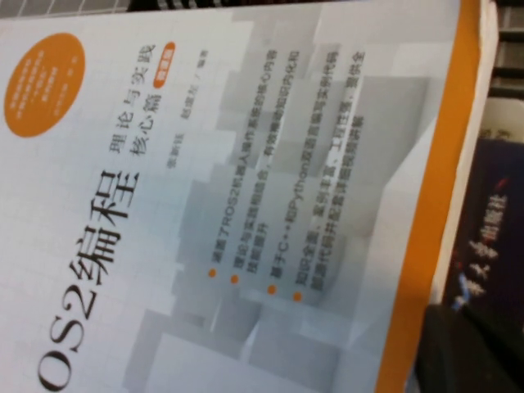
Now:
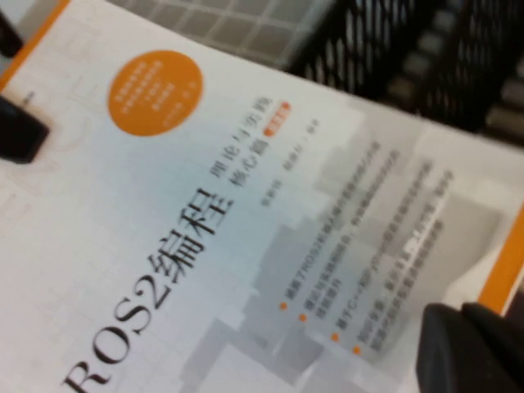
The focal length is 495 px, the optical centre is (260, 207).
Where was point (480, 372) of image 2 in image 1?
on the gripper
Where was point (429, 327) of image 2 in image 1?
on the gripper
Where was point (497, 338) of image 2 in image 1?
on the gripper
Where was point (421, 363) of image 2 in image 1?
on the gripper
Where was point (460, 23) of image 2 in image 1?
out of view
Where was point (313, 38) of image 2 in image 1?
out of view
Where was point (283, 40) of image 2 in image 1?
out of view
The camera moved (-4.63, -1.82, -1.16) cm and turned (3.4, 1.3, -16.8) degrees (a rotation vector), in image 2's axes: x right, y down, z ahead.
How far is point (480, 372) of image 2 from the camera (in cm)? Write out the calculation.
In image 1: it moves with the camera, so can't triangulate
Depth by eye: about 8.5 cm
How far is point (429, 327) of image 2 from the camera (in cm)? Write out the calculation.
In image 1: it moves with the camera, so can't triangulate
Depth by eye: about 11.1 cm
